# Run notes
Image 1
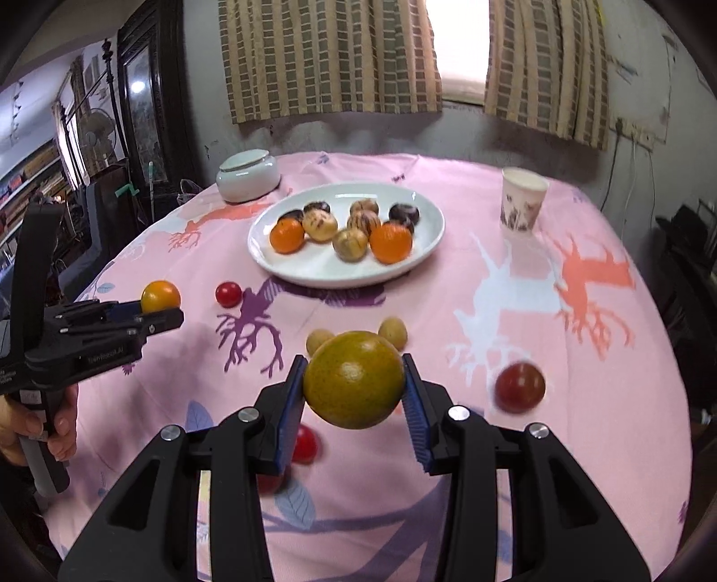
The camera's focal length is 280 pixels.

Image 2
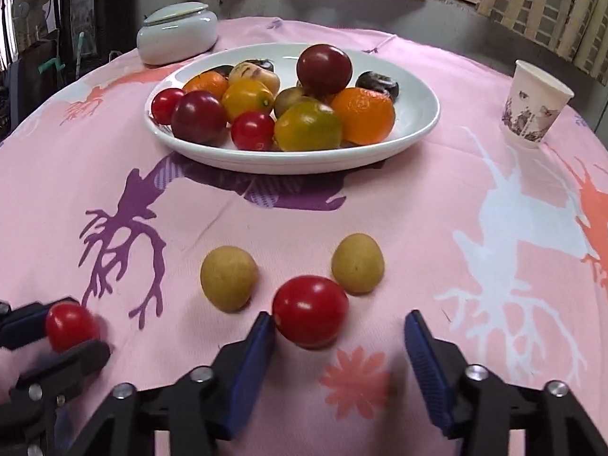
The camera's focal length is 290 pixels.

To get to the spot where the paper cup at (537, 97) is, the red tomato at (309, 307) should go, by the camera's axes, 0.208m to the right, 0.169m up and 0.104m forward.
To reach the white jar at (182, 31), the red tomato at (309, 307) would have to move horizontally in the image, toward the left.
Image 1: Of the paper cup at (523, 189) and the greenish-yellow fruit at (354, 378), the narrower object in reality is the greenish-yellow fruit.
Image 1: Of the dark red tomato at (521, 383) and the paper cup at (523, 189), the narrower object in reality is the dark red tomato.
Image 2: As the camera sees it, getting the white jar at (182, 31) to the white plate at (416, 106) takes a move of 0.297m to the right, 0.182m down and 0.054m back.
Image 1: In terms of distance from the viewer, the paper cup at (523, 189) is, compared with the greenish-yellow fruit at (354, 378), farther.
